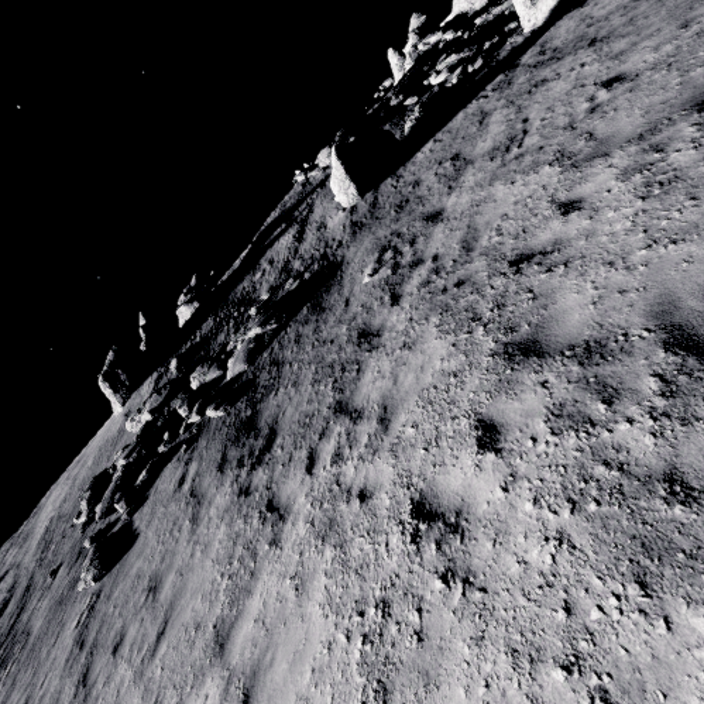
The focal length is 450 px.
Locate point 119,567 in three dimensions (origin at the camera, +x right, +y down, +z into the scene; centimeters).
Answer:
(-608, 568, 1164)

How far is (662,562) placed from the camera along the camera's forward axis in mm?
2544

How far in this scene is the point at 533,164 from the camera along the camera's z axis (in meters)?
9.01

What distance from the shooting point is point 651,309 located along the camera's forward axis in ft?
13.3

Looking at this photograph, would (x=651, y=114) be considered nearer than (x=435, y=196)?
Yes

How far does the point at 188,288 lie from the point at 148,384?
10.3m

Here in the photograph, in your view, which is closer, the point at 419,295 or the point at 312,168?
the point at 419,295

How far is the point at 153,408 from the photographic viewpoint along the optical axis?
17.9 meters

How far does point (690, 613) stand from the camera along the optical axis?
7.45ft

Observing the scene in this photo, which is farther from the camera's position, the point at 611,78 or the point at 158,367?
the point at 158,367

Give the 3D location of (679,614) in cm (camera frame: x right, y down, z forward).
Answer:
(180, 144, 230)

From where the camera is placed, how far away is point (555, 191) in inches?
295

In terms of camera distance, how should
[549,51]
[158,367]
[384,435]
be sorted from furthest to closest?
1. [158,367]
2. [549,51]
3. [384,435]

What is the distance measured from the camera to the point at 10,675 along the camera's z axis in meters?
12.4

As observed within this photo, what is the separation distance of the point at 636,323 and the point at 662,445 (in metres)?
1.42

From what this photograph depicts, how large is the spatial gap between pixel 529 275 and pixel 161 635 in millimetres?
8629

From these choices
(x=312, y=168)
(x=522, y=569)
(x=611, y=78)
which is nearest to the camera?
(x=522, y=569)

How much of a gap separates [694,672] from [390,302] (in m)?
8.60

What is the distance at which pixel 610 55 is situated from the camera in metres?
9.89

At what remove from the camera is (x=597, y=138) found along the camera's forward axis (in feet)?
24.9

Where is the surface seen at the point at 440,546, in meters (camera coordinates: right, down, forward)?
(0.84, 1.83, 4.06)

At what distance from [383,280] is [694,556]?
9.53 metres

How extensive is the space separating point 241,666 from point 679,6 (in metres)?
13.5
